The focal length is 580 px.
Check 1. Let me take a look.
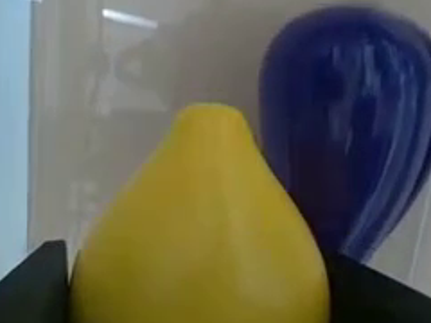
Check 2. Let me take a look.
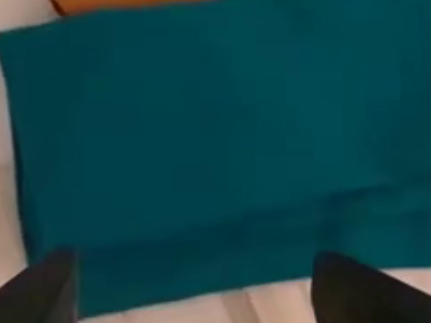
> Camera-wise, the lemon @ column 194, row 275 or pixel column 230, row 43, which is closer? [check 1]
The lemon @ column 194, row 275.
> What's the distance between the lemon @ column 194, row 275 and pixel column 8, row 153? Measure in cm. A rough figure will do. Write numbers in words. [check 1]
Eight centimetres.
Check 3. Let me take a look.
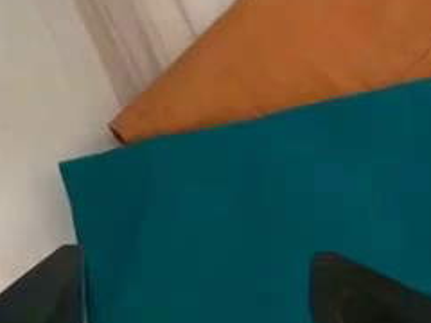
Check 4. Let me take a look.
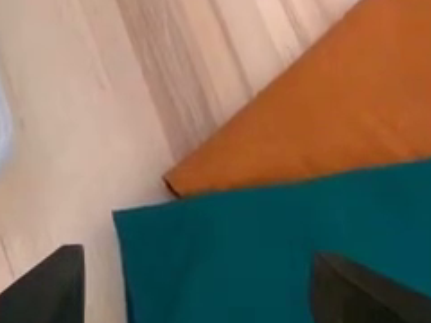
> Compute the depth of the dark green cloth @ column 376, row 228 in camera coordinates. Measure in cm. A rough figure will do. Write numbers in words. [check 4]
Twenty-nine centimetres.
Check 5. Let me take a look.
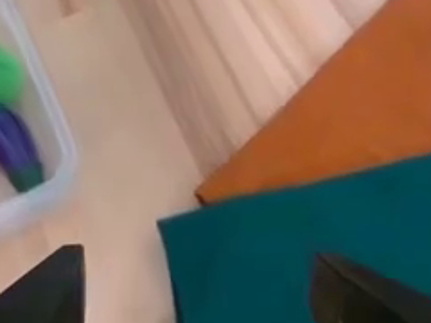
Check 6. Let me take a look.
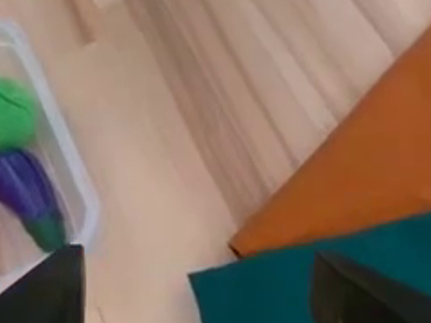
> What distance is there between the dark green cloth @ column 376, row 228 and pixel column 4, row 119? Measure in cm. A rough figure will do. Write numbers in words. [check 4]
Eighteen centimetres.
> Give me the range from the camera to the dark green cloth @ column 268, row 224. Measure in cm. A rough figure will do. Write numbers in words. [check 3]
Twenty-eight centimetres.
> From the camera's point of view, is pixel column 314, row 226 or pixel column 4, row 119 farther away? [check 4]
Pixel column 314, row 226.
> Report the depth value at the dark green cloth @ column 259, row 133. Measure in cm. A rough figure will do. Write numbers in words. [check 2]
Twenty-seven centimetres.
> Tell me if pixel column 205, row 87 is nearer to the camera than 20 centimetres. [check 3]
No.
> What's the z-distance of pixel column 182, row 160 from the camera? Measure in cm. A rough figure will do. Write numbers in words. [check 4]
Thirty centimetres.
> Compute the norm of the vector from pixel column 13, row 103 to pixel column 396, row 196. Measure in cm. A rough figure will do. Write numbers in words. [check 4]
Twenty centimetres.
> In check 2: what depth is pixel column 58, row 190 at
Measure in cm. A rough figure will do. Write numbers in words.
Twenty-four centimetres.
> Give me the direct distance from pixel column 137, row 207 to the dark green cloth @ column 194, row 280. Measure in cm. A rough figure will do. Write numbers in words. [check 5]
Seven centimetres.
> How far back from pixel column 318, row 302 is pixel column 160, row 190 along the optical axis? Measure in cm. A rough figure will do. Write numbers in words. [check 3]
Sixteen centimetres.
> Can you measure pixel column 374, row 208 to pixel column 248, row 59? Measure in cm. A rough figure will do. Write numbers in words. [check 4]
Ten centimetres.
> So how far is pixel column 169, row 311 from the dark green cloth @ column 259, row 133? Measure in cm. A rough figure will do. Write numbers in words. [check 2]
Nine centimetres.
